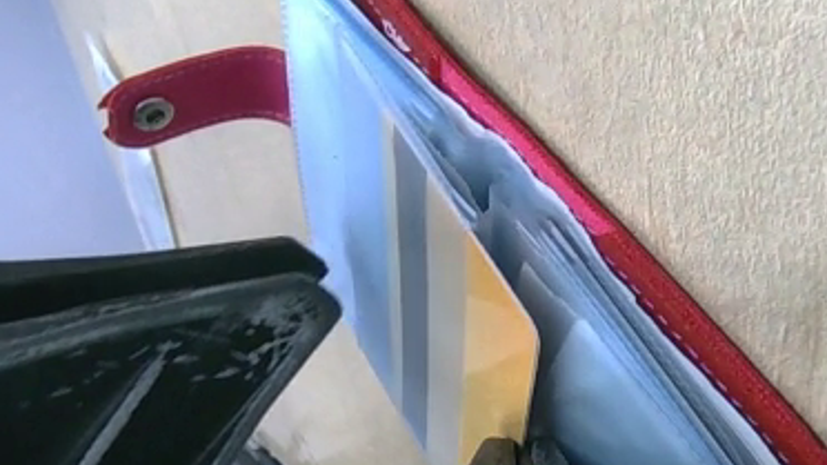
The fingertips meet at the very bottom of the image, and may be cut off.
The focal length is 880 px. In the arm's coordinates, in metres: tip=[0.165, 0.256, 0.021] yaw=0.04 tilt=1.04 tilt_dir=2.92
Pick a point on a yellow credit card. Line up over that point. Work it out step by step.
Yellow credit card: at (463, 341)
Where the gripper would land: (580, 430)
Gap right in the image ≈ -0.018 m
Gap up in the image ≈ 0.013 m
Image right, in the arm's axes = (cos(yaw), sin(yaw)) = (cos(0.04), sin(0.04)) = (0.999, 0.040)
Image up, in the arm's axes = (-sin(yaw), cos(yaw)) = (-0.040, 0.999)
Move = gap right · image right + gap up · image up = -0.018 · (0.999, 0.040) + 0.013 · (-0.040, 0.999) = (-0.019, 0.012) m
Goal = tip + move = (0.165, 0.256) + (-0.019, 0.012) = (0.146, 0.268) m
Distance to move = √((-0.019)² + 0.012²) = 0.022 m
Already lined up (within 0.02 m)? 0.022 ≥ 0.02, so no
